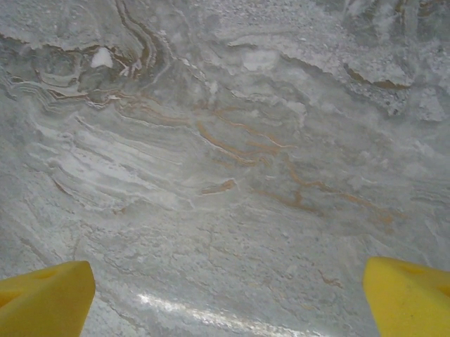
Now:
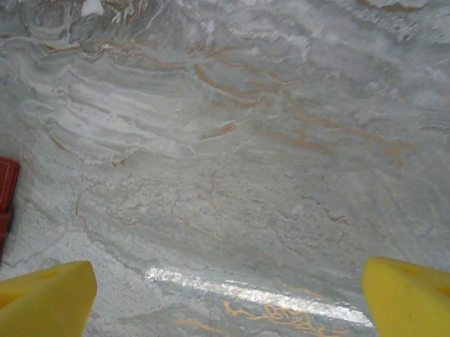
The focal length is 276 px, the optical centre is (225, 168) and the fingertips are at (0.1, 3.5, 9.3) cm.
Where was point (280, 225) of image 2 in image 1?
[275, 284]
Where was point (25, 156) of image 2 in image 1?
[26, 197]
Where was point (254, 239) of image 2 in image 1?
[249, 296]
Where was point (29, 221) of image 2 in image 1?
[25, 262]
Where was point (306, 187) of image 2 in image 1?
[302, 247]
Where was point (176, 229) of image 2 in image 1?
[173, 281]
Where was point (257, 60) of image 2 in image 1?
[257, 121]
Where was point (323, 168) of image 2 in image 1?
[318, 231]
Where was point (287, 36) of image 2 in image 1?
[286, 101]
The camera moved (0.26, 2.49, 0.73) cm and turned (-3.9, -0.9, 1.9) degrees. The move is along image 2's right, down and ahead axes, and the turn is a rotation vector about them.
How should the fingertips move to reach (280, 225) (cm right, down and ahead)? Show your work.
In image 1: (275, 284)
Lens distortion: small
Without the rotation = (275, 284) rotated by (3.9, 0.9, -1.9) degrees = (282, 261)
Shift in y = 261 - 225 = 36 px
Pixels from centre = 261 - 168 = 93 px
Depth = (focal length × move down - pixels from centre × move ahead) / shift = (276 × 2.49 - 93 × 0.73) / 36 = (687.24 - 67.89) / 36 = 619.35 / 36 = 17.2 cm
Right of the camera = (x - centre x) × depth / focal length = (280 - 225) × 17.2 / 276 = 3.4 cm
Down from the camera = (y - centre y) × depth / focal length = (225 - 168) × 17.2 / 276 = 3.6 cm
From the fingertips = (right, down, depth) - fingertips = (3.4, 3.6, 17.2) - (0.1, 3.5, 9.3) = (3.3, 0.1, 7.9) cm
Would the fingertips close on that exact spot? no
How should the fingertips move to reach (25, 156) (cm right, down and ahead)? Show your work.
In image 1: (26, 197)
Lens distortion: small
Without the rotation = (26, 197) rotated by (3.9, 0.9, -1.9) degrees = (34, 184)
Shift in y = 184 - 156 = 28 px
Pixels from centre = 184 - 168 = 16 px
Depth = (focal length × move down - pixels from centre × move ahead) / shift = (276 × 2.49 - 16 × 0.73) / 28 = (687.24 - 11.68) / 28 = 675.56 / 28 = 24.1 cm
Right of the camera ≈ -17.8 cm
Down from the camera ≈ -1.1 cm
From the fingertips = (right, down, depth) - fingertips = (-17.8, -1.1, 24.1) - (0.1, 3.5, 9.3) = (-17.9, -4.6, 14.8) cm
Would the fingertips close on that exact spot? no
